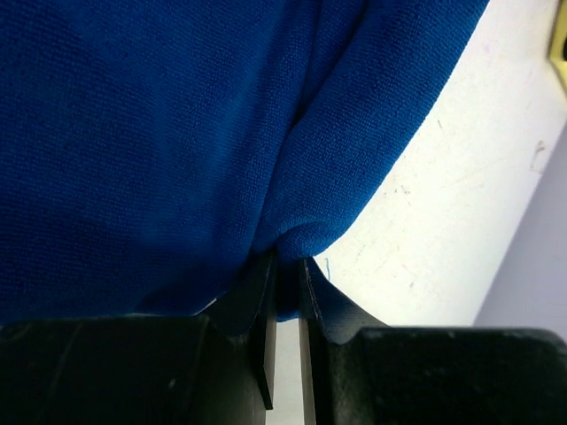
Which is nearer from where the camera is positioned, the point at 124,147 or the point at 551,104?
the point at 124,147

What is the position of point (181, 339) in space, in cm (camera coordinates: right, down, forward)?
(-1.0, 1.1, 3.3)

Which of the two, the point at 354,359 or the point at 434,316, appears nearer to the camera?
the point at 354,359

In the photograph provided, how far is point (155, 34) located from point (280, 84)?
1.78 inches

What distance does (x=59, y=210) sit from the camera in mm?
89

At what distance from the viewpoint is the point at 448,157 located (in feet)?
0.953

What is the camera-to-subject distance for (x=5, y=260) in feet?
0.274

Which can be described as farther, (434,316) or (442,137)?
(434,316)

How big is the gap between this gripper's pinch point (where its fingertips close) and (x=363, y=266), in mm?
110

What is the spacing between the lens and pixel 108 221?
0.325 feet

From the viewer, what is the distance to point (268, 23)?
0.120 metres

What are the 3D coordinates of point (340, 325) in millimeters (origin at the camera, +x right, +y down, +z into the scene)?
(11, 23, 75)

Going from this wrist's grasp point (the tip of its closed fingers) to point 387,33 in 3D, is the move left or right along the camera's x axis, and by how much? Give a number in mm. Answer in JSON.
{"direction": "right", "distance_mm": 34}

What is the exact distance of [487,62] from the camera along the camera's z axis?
0.289m

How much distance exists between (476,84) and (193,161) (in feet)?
0.878

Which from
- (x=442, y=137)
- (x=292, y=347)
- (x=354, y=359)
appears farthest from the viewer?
(x=442, y=137)

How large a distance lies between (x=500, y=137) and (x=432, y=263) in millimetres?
161

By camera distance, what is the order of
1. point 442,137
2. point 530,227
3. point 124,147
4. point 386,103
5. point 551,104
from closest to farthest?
point 124,147
point 386,103
point 442,137
point 551,104
point 530,227

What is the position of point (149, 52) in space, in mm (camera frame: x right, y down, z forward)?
(-40, -47, 97)

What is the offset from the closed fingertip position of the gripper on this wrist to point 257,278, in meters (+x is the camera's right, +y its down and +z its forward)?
(-0.009, 0.001, -0.040)

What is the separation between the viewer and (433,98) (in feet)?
0.404

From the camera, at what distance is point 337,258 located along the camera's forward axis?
21.9cm

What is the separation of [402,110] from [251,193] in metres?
0.062

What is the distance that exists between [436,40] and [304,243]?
0.278ft

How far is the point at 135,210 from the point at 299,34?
84 mm

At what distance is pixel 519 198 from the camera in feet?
1.684

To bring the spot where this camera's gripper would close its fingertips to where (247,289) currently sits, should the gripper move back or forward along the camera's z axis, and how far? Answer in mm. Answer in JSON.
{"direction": "back", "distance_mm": 50}
